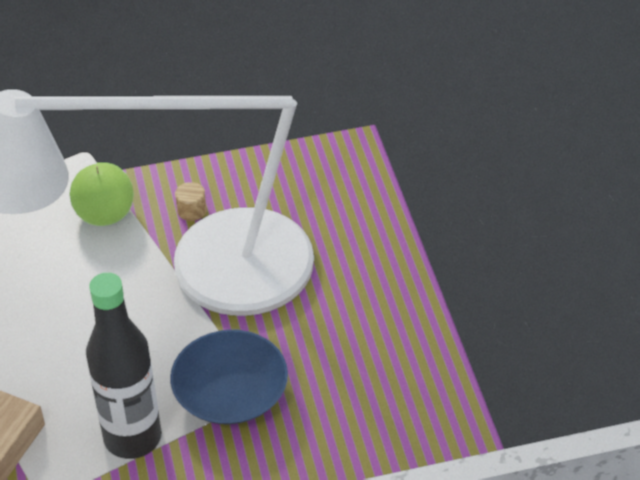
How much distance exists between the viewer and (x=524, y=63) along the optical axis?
3.13m

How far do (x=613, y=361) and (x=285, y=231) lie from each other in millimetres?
1061

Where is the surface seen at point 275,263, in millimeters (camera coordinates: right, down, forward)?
(-49, 26, 1678)

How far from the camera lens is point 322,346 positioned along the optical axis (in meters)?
1.62

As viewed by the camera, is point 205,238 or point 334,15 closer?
point 205,238

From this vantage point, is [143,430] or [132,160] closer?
[143,430]

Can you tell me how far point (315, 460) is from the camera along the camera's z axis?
1.52m

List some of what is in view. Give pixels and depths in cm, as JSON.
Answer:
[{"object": "bottle", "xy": [121, 374], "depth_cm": 142.6}]

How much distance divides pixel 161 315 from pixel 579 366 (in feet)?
3.71

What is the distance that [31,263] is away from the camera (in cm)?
170.8

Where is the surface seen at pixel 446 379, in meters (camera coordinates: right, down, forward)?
(0.132, 0.146, 1.589)

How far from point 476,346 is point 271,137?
64.3 cm

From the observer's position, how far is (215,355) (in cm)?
160.1

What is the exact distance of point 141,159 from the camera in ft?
9.69

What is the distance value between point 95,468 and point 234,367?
182 millimetres

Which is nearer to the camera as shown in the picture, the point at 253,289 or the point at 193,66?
the point at 253,289

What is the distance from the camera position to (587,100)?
3.05 m

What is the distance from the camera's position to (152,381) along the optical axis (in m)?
1.48
